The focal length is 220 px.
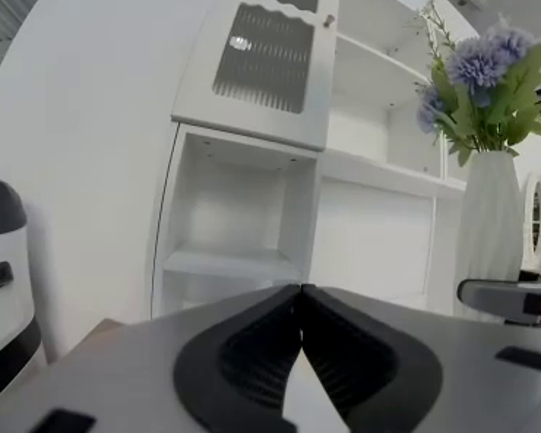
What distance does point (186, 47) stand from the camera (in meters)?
0.603

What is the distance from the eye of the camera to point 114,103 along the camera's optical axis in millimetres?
586

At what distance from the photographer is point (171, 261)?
1.263 feet

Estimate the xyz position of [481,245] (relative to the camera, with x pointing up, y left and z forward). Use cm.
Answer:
(-3.7, -20.4, 16.3)

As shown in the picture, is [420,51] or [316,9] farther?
[420,51]

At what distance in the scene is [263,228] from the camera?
26.91 inches

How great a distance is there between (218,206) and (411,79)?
0.707 metres

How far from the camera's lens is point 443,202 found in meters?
0.771

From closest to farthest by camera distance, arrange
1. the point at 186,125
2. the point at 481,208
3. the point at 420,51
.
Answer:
the point at 481,208 → the point at 186,125 → the point at 420,51

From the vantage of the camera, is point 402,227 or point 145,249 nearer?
point 145,249

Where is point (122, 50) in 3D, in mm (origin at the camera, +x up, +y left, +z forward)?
(544, 535, 565)

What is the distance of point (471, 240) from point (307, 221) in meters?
0.294

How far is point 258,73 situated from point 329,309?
0.428m

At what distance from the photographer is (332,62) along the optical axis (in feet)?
1.322

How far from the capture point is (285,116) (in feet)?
1.277

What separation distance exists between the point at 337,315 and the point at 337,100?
2.537 ft

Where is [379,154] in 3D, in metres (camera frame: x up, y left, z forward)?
(0.221, -0.398, 0.723)

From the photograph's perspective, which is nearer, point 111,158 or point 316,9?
point 316,9

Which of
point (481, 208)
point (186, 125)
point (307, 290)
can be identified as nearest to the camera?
point (307, 290)

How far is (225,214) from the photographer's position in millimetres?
659

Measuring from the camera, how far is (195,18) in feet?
1.947

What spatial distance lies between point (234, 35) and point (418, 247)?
967mm

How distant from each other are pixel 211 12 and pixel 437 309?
4.053 feet
